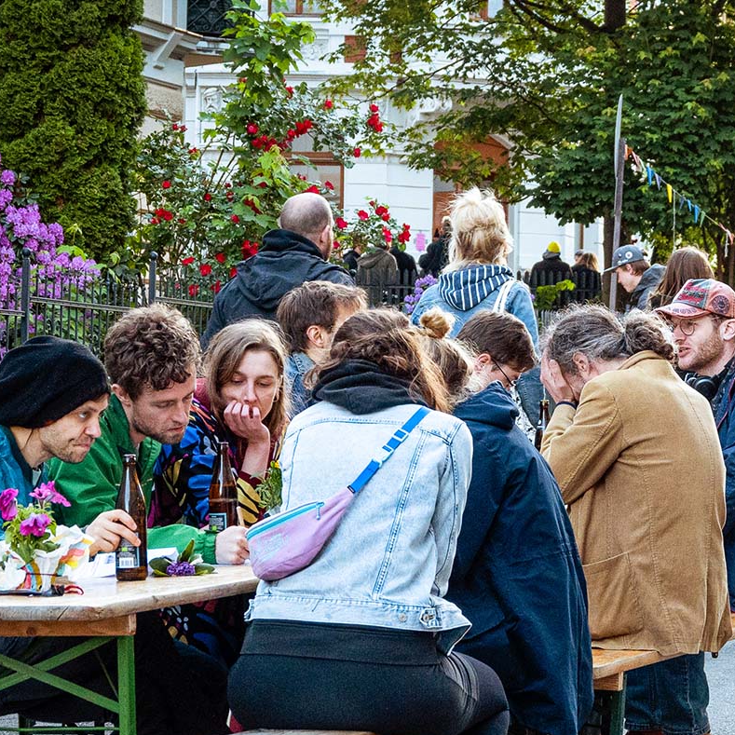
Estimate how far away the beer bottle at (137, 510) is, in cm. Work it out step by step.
Edges: (131, 454), (131, 581)
Real size ~ 36.5 cm
Apparent size = 581 - 454 = 127 px
Focal length ~ 3080 px
Distance from the camera = focal length * real size / apparent size = 3080 * 36.5 / 127 = 885.2 cm
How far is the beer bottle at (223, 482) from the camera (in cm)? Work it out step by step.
Edges: (220, 442), (224, 531)
Real size ~ 30.7 cm
Apparent size = sqrt((224 - 220)**2 + (531 - 442)**2) = 89 px
Distance from the camera = focal length * real size / apparent size = 3080 * 30.7 / 89 = 1062.4 cm
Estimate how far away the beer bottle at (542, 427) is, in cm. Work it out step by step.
Edges: (547, 398), (538, 449)
Real size ~ 26.6 cm
Apparent size = sqrt((547 - 538)**2 + (449 - 398)**2) = 52 px
Distance from the camera = focal length * real size / apparent size = 3080 * 26.6 / 52 = 1575.5 cm
